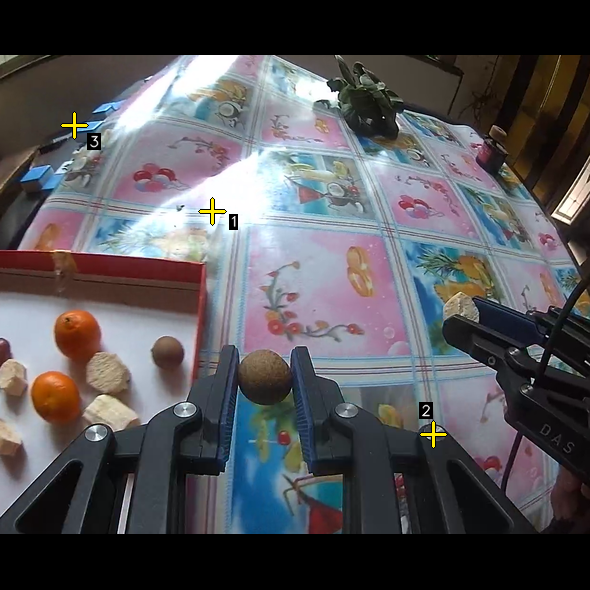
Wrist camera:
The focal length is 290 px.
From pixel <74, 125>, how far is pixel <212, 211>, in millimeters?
1303

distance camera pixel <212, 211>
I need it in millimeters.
265

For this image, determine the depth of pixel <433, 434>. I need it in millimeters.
70

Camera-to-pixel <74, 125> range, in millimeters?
881

